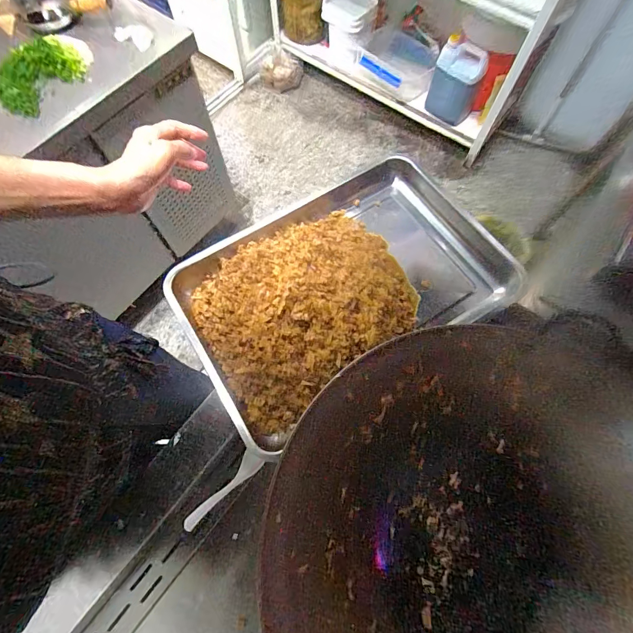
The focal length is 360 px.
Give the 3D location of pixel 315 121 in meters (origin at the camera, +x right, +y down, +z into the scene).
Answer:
(-0.008, -0.966, 1.768)

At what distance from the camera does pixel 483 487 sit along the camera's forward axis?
0.51 metres

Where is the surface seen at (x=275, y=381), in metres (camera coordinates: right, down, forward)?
(-0.057, 0.091, 0.501)

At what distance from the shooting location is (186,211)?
1.22m

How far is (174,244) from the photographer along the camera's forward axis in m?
1.27

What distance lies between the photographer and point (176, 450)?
50.4 centimetres

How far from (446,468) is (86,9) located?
3.970 ft

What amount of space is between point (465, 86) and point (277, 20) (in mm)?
921

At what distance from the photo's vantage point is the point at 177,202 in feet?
3.79

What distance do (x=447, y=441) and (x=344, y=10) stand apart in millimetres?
1828

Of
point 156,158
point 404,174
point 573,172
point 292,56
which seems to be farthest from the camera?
point 292,56

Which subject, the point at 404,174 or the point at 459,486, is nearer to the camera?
the point at 459,486

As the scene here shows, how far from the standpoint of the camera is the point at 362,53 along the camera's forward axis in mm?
1628

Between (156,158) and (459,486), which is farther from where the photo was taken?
(459,486)

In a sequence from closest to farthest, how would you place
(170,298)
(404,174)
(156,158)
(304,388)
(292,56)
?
1. (156,158)
2. (304,388)
3. (170,298)
4. (404,174)
5. (292,56)

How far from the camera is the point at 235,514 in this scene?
0.52 metres

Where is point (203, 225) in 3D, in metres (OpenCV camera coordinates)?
(-0.418, -0.337, 1.319)

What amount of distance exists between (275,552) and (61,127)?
938mm

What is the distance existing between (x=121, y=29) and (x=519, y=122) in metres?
1.69

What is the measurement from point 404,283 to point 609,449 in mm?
353

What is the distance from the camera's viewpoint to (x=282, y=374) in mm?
497

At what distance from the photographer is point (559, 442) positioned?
0.49m

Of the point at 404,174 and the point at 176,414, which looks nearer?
the point at 176,414
